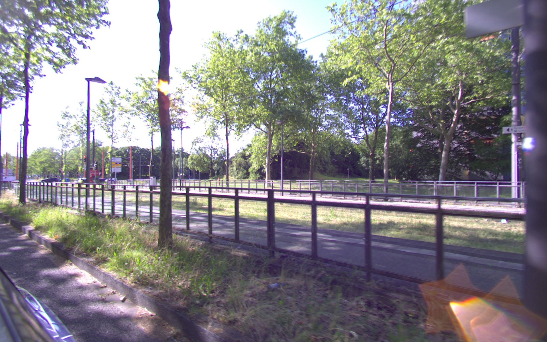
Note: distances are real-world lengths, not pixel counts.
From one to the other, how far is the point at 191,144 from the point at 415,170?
48344 millimetres

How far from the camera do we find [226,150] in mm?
61594

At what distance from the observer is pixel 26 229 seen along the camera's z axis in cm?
746

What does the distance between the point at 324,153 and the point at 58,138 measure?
44.6 m

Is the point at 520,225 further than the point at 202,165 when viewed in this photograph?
No

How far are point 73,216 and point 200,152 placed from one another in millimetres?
59810

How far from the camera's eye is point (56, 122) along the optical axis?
48763 mm

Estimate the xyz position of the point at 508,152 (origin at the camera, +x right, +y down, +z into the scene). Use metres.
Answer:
(23.25, -1.62, 27.57)

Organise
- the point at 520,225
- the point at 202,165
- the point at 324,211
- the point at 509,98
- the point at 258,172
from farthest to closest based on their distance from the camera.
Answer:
1. the point at 202,165
2. the point at 258,172
3. the point at 509,98
4. the point at 324,211
5. the point at 520,225

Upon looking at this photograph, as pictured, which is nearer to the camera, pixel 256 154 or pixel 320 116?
pixel 320 116

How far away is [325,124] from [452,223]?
32.5 m

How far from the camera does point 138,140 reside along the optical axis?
135 ft

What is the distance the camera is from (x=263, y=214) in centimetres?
1072

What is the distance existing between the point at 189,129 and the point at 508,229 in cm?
2476

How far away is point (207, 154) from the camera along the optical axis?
206 ft

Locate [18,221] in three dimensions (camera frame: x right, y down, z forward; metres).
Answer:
(-7.62, 1.51, 8.62)

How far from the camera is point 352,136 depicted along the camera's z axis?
1520 inches

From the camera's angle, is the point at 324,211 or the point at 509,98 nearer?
the point at 324,211

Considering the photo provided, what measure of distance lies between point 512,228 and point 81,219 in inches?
458

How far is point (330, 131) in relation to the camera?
3994 cm

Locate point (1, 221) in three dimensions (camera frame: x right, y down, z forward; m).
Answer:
(-9.22, 1.72, 9.79)

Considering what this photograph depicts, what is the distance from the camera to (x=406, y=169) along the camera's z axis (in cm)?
3543

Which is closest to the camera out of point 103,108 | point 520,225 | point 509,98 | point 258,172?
point 520,225
